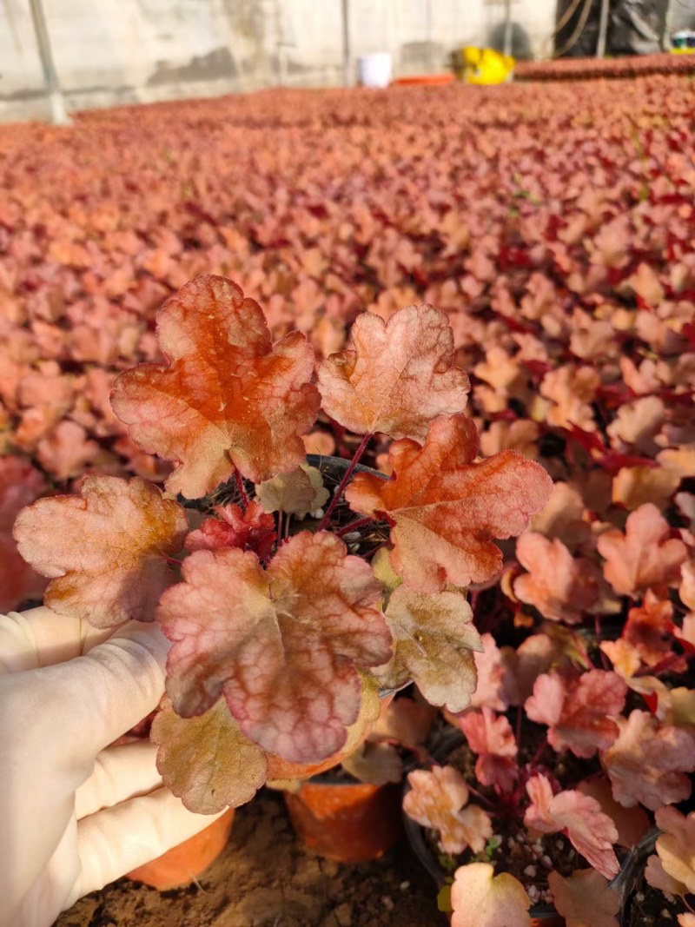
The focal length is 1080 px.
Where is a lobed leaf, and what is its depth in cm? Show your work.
Location: (276, 640)
Endpoints: (160, 609), (386, 661)
Apparent size = sqrt((386 - 160)**2 + (661 - 609)**2) = 232 px
Physical size ~ 8.0 cm
Distance = focal length * physical size / apparent size = 1080 * 8.0 / 232 = 37.2 cm
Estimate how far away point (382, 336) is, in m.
0.427
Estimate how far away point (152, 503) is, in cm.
42.3
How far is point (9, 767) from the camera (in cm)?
41.6
